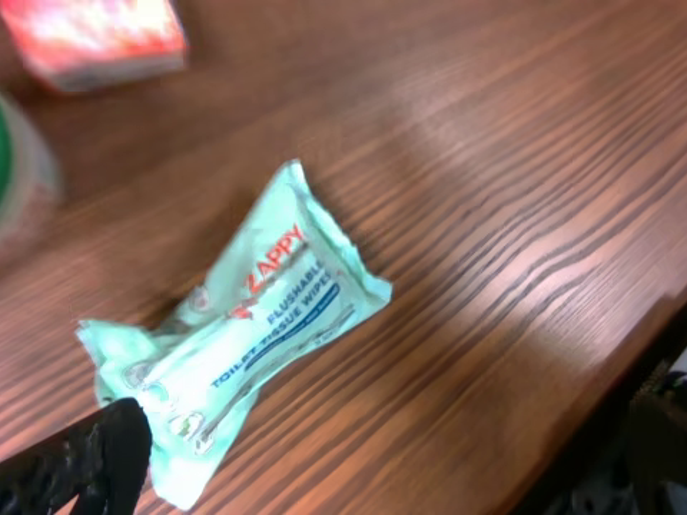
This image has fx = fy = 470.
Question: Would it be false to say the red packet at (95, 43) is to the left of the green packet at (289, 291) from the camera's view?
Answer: no

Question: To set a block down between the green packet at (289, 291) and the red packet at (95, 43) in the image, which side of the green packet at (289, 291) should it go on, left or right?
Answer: left

